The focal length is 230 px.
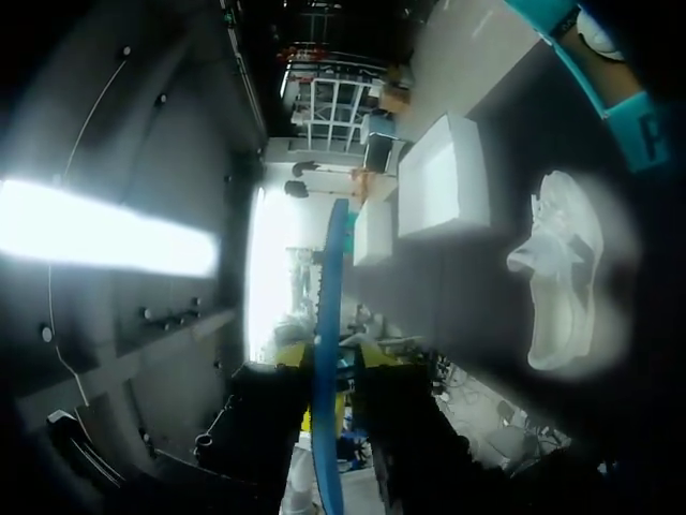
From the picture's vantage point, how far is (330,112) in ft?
11.694

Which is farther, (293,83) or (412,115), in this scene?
(293,83)

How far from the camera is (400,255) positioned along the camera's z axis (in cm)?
102.2

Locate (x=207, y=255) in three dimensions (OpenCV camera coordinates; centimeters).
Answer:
(-244.1, -5.5, 380.4)

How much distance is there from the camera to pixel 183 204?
2824 millimetres

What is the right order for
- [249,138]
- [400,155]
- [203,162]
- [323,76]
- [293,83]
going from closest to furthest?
[400,155] < [323,76] < [203,162] < [293,83] < [249,138]

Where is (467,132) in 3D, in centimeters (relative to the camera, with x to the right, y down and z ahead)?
(32.8, -31.4, 42.9)

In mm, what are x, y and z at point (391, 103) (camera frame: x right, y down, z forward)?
(768, -2144, 2528)

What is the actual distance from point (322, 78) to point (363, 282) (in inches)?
108.68

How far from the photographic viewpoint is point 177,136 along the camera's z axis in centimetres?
219.2

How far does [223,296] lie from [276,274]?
1.368 meters

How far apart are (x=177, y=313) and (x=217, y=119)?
3.312m

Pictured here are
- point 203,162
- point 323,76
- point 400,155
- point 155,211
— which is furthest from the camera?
point 203,162

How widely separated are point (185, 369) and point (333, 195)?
4481mm

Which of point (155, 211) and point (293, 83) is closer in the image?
point (155, 211)

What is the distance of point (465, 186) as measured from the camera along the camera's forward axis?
16.68 inches

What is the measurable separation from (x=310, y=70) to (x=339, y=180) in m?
2.639

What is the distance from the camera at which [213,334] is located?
13.527ft

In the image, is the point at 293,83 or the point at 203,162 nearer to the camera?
the point at 203,162

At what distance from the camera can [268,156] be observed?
465.7cm

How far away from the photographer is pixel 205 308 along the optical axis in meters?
3.799

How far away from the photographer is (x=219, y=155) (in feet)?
11.449

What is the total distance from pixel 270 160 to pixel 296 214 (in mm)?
1448
